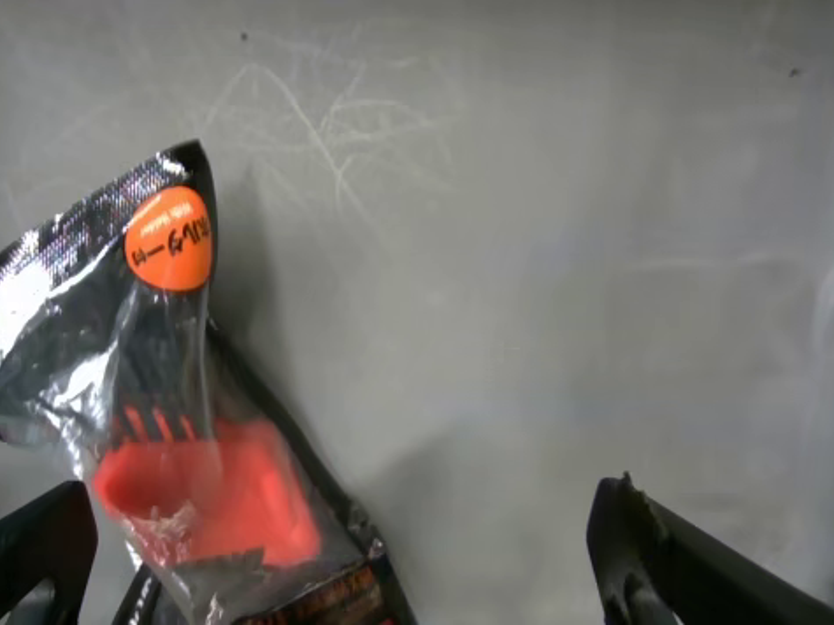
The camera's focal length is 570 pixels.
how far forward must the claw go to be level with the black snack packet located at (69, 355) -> 0.8 in or so.
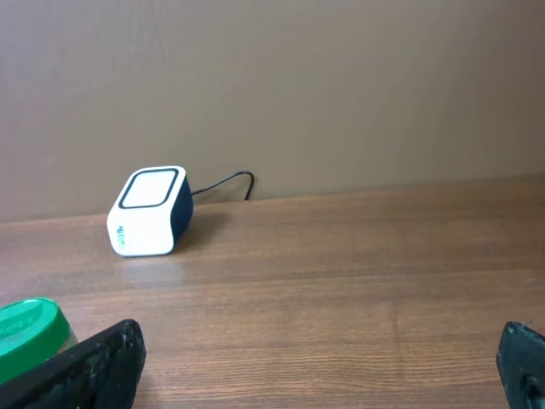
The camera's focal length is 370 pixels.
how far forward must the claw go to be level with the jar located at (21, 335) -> 4.7 in or so.
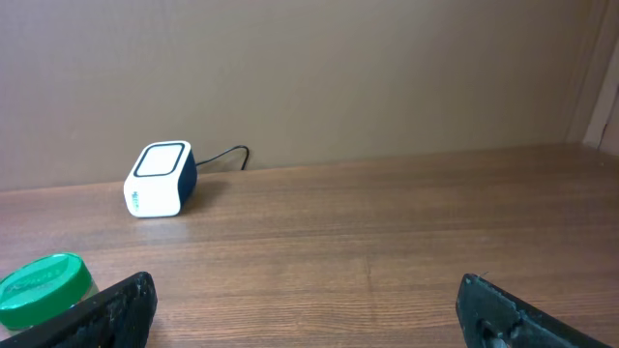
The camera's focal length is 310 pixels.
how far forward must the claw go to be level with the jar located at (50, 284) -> 4.7 in or so.
